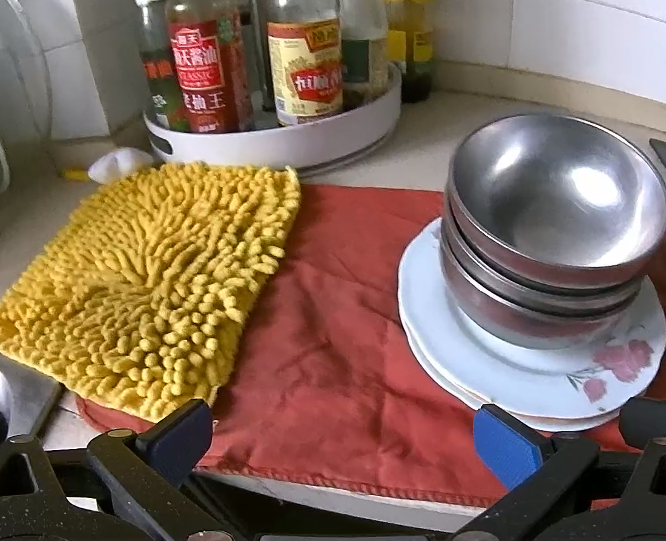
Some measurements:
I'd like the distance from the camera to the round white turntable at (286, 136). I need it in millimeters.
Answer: 396
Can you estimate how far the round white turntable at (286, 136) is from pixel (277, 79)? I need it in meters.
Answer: 0.054
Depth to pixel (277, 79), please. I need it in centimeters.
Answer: 38.0
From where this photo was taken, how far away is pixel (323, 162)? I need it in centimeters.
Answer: 42.7
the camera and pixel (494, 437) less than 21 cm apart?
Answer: yes
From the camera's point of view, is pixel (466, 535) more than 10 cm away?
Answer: no
